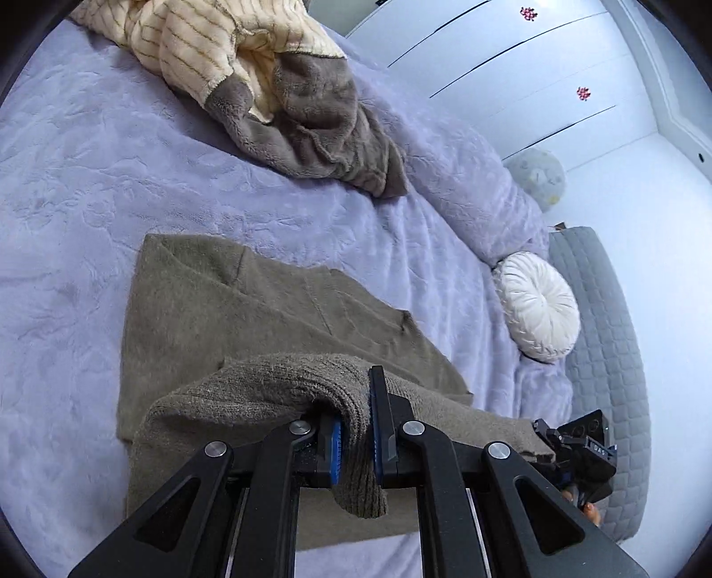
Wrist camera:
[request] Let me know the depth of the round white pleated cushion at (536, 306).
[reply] I'd estimate 69.8 centimeters.
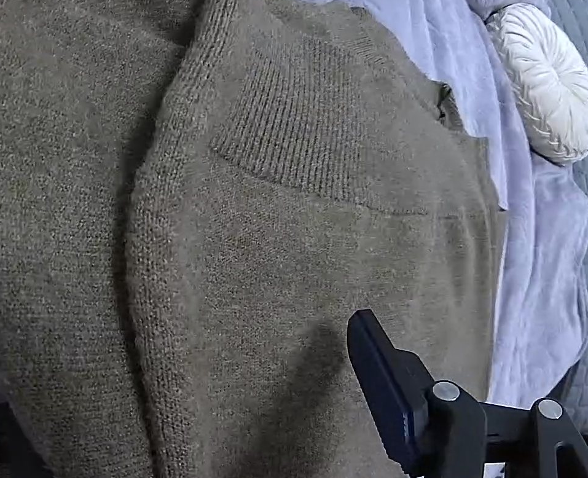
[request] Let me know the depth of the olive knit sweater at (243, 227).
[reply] I'd estimate 11.6 centimeters.
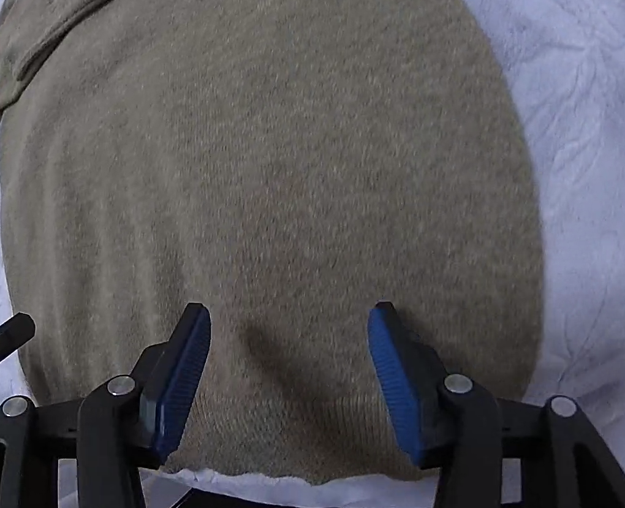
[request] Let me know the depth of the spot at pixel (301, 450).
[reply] I'd estimate 14.3 centimeters.
